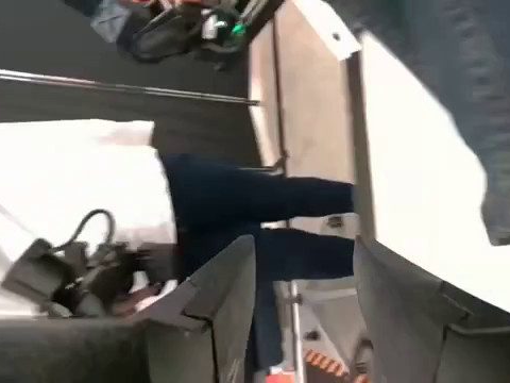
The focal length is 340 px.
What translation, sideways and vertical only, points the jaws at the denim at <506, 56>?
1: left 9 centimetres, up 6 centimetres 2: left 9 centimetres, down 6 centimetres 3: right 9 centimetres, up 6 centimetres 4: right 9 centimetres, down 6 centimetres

3

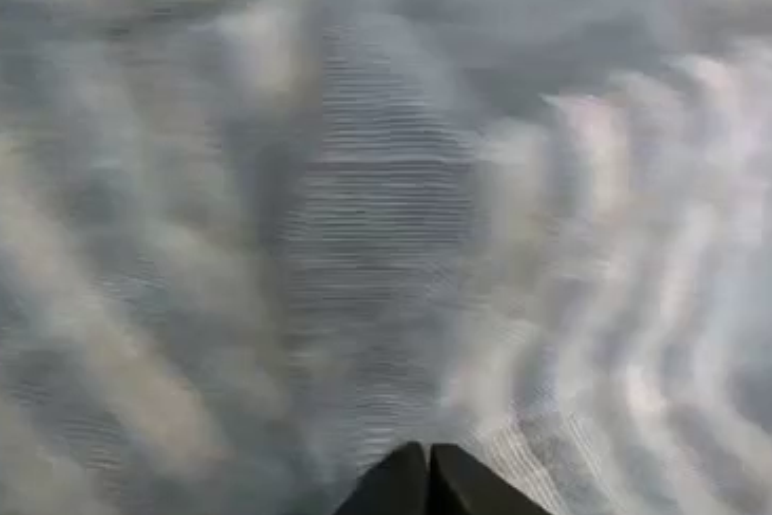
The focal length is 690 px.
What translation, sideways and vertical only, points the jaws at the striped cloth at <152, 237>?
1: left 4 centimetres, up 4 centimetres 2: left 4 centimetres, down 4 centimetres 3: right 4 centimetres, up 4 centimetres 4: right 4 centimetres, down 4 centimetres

1

